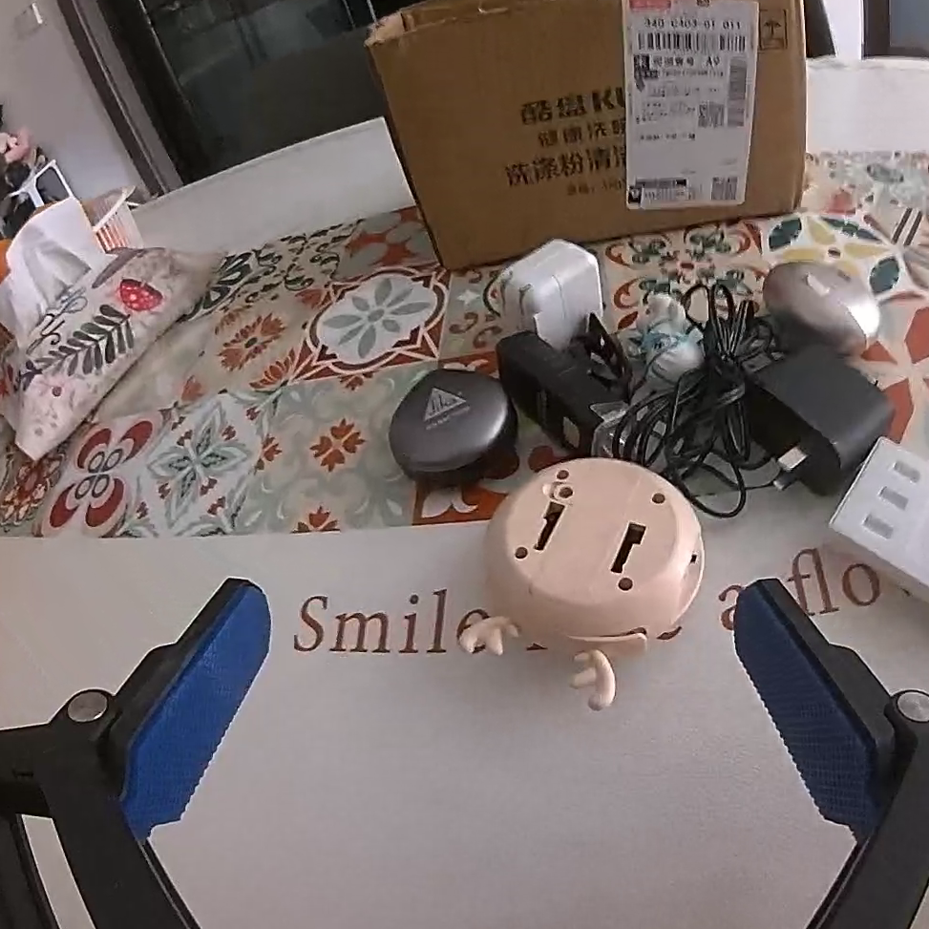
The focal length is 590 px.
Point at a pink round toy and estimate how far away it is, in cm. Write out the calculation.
Location: (595, 546)
Edges: (487, 529), (682, 617)
Size in pixels = √((682 − 487)² + (617 − 529)²) = 214 px
Physical size ≈ 6.7 cm
Depth = focal length × physical size / size in pixels = 590 × 6.7 / 214 = 18.5 cm
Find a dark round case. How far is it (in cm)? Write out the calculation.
Location: (452, 422)
Edges: (389, 426), (516, 426)
Size in pixels = 516 − 389 = 127 px
Physical size ≈ 5.3 cm
Depth = focal length × physical size / size in pixels = 590 × 5.3 / 127 = 24.6 cm
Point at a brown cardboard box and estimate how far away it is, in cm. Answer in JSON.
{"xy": [585, 107], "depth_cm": 27.8}
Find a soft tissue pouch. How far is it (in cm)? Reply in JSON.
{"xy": [79, 336], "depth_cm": 34.6}
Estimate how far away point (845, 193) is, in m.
0.332
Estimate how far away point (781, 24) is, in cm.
23.0
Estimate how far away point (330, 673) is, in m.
0.200
